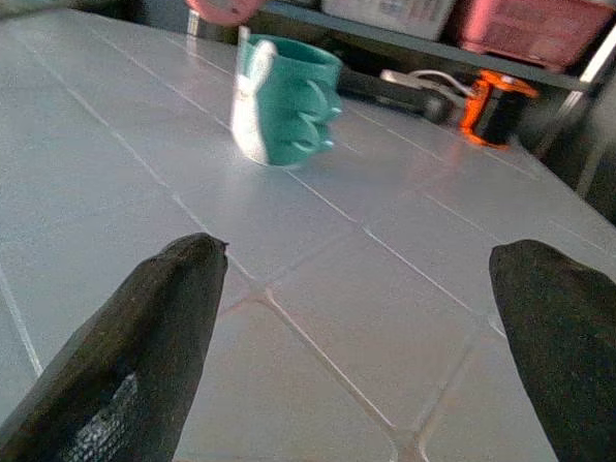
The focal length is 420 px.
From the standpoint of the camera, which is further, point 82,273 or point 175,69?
point 175,69

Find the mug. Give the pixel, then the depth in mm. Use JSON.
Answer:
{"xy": [281, 99], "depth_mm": 324}

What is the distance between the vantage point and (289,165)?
37.8 centimetres

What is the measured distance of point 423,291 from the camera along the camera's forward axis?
27.4cm

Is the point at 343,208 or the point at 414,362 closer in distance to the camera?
the point at 414,362

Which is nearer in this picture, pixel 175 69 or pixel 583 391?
pixel 583 391

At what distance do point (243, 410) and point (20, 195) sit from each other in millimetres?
195

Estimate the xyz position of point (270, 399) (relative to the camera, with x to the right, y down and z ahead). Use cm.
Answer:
(-1.7, 7.4, 18.5)

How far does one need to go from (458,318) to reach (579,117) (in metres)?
0.768

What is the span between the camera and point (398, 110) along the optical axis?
0.618 metres

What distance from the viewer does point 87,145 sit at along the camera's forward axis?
0.328m

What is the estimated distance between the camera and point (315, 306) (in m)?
0.240

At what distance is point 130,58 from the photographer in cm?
54.1

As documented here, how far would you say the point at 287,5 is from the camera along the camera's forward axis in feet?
2.307

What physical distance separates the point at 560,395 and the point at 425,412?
137mm

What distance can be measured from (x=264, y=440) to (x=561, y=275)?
13.6 cm

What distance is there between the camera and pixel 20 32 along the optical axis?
1.736ft

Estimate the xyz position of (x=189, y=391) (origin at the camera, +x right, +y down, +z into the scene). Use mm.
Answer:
(-23, 31, 81)
